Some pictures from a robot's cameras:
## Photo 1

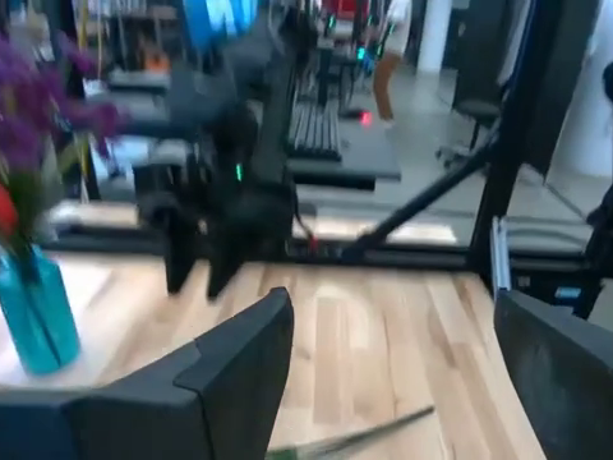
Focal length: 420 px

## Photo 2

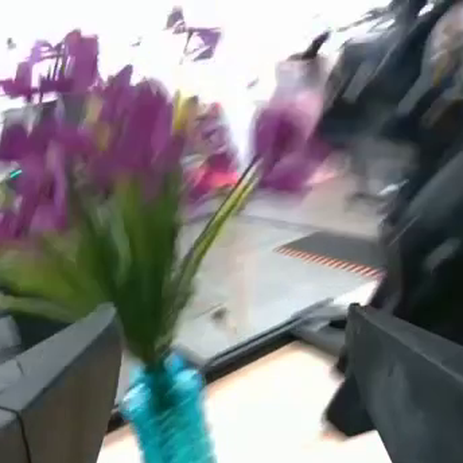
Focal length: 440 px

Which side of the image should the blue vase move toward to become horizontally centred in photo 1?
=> Right.
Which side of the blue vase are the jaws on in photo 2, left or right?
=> Right.
